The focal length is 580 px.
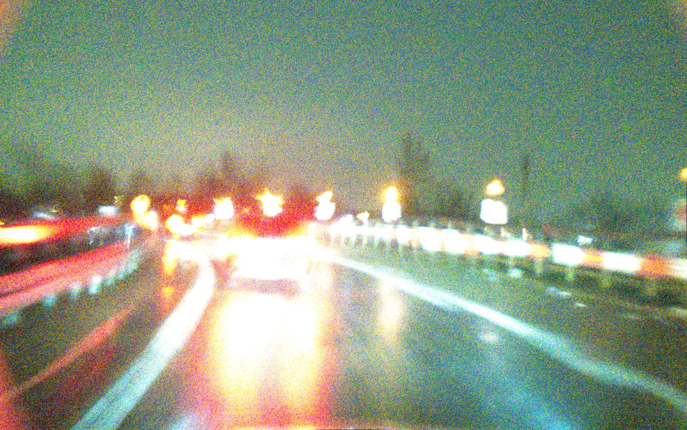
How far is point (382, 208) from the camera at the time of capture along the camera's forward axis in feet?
80.9

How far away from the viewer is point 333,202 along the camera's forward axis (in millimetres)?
32006

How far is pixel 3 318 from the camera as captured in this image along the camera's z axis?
5358mm

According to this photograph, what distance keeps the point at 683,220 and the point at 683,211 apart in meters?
0.15

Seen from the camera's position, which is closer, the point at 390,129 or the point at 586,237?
the point at 586,237

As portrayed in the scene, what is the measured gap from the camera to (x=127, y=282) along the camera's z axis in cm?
1276

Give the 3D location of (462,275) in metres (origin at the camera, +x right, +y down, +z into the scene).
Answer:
(3.32, 1.78, 16.86)

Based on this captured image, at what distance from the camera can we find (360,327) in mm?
8535

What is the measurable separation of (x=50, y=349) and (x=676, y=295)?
9.29 m

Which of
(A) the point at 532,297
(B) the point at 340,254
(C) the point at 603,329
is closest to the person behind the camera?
(C) the point at 603,329

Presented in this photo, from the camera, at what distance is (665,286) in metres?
9.69

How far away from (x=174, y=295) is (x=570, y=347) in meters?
7.95

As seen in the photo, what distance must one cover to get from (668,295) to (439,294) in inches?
185

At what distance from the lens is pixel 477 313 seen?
10.1 meters

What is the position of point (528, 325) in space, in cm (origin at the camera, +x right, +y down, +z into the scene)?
(271, 164, 873)

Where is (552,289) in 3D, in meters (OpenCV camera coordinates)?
(4.61, 1.68, 13.06)

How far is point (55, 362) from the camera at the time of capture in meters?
6.06

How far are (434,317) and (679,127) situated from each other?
16.0 feet

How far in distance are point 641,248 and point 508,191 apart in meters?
6.31

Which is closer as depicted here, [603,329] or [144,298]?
[603,329]

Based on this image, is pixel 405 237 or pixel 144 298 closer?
pixel 144 298

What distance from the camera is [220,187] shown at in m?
45.5

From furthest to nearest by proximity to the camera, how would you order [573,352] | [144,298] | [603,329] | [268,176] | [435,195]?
[268,176] > [435,195] > [144,298] > [603,329] > [573,352]
